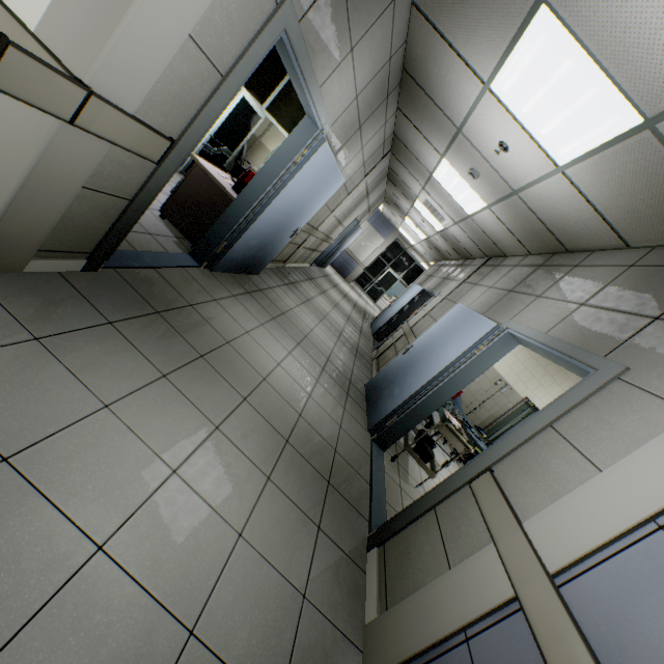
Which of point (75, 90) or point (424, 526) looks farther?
point (424, 526)

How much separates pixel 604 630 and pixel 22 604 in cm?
201

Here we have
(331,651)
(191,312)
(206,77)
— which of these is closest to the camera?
(331,651)

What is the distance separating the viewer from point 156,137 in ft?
6.25

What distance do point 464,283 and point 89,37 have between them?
6614mm

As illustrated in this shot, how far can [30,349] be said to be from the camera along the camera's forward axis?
1.67 meters

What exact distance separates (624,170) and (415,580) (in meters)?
3.21

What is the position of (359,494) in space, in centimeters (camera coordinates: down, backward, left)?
(149, -306, -25)

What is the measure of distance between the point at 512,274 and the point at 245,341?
4092 millimetres

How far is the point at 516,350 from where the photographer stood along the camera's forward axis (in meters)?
7.16

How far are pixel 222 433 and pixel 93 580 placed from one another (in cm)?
108

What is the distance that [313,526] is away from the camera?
90.7 inches

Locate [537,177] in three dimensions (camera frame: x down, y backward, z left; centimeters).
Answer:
(-158, -340, -211)

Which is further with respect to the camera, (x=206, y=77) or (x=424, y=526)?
(x=424, y=526)

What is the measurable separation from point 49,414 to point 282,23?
8.16 ft

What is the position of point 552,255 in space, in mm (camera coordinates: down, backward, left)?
(-1015, -4418, -2934)

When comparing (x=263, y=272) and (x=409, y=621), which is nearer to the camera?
(x=409, y=621)

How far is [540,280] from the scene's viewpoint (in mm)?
4098

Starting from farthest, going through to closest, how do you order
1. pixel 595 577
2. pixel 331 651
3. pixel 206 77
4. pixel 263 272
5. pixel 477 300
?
pixel 263 272, pixel 477 300, pixel 206 77, pixel 331 651, pixel 595 577

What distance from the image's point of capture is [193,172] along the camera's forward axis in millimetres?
4012

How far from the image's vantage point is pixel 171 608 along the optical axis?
52.9 inches

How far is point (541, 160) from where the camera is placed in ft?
10.3

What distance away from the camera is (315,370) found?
446 centimetres
